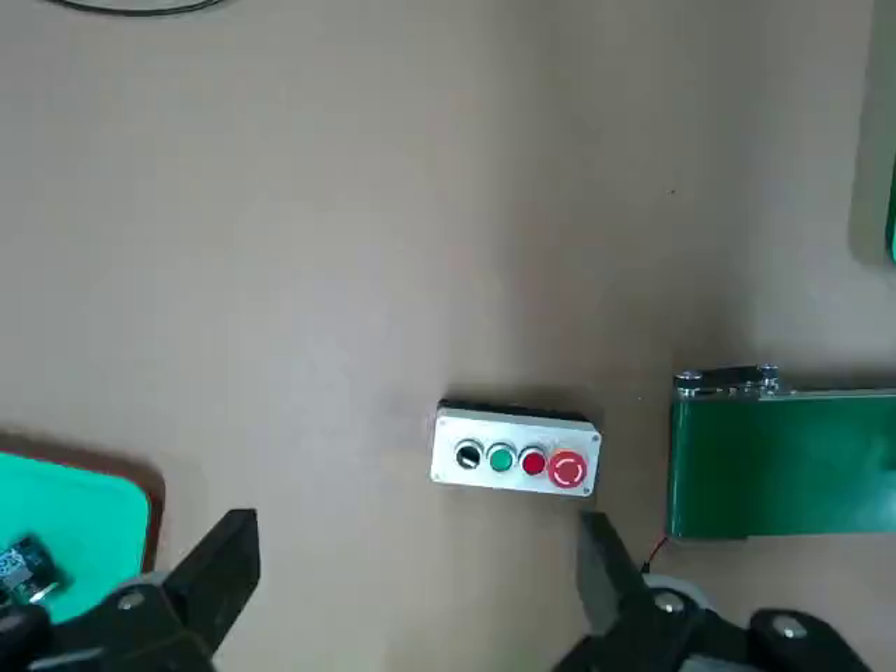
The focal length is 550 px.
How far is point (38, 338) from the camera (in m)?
0.598
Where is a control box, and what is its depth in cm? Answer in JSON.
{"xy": [486, 447], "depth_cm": 55.4}
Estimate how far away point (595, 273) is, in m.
0.595
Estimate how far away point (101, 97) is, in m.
0.558
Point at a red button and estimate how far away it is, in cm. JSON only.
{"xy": [567, 468], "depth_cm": 54.1}
